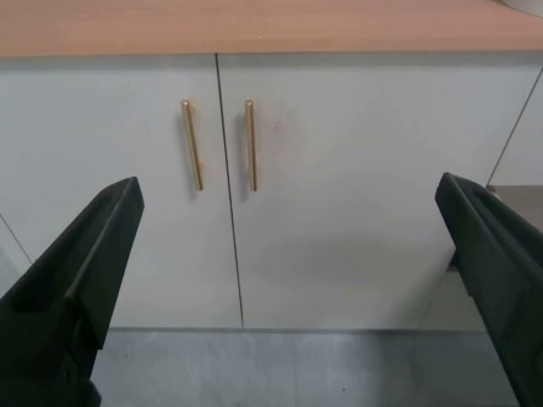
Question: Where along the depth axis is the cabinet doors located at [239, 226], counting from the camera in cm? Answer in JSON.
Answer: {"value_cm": 70.5}

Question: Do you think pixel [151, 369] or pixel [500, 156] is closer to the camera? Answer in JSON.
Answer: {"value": "pixel [500, 156]"}

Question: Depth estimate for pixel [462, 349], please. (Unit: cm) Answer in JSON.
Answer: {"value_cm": 104.2}

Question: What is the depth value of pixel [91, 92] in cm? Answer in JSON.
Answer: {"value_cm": 51.7}

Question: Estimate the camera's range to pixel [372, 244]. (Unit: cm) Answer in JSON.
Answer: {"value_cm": 74.4}

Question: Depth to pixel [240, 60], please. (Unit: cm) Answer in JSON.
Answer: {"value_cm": 48.4}

